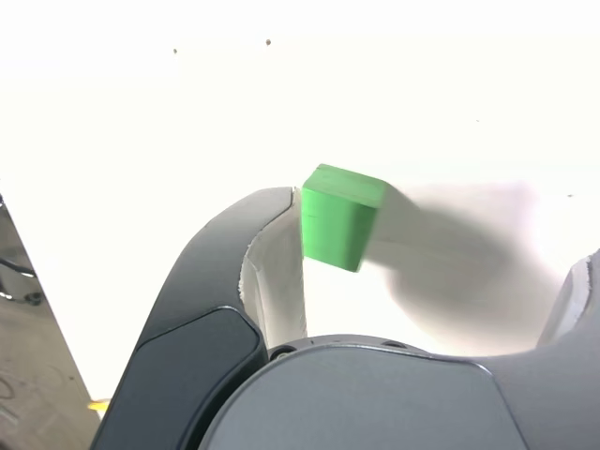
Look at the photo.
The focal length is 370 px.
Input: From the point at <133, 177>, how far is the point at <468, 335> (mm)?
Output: 245 mm
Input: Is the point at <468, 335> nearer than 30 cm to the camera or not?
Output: Yes
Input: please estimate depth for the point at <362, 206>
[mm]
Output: 175 mm
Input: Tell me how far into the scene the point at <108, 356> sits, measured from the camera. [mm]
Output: 365 mm
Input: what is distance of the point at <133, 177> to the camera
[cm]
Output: 25.3 cm
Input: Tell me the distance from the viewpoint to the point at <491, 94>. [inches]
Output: 6.6 in
